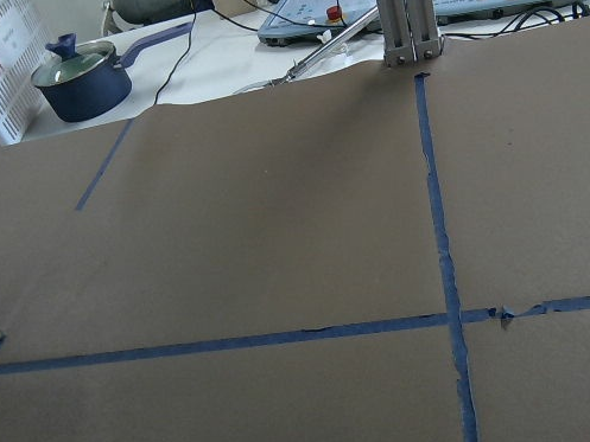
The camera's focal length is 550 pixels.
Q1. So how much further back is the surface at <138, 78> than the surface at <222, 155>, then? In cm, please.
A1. 51.7 cm.

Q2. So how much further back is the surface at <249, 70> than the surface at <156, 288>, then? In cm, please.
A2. 51.3 cm.

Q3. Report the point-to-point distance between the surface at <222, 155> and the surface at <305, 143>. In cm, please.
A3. 10.2 cm.

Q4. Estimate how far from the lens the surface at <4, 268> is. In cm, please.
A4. 60.3 cm.

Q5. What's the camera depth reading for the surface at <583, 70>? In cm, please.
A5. 53.8 cm.

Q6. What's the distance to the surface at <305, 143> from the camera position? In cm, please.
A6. 59.8 cm.

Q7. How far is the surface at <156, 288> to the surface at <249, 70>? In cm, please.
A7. 61.7 cm.

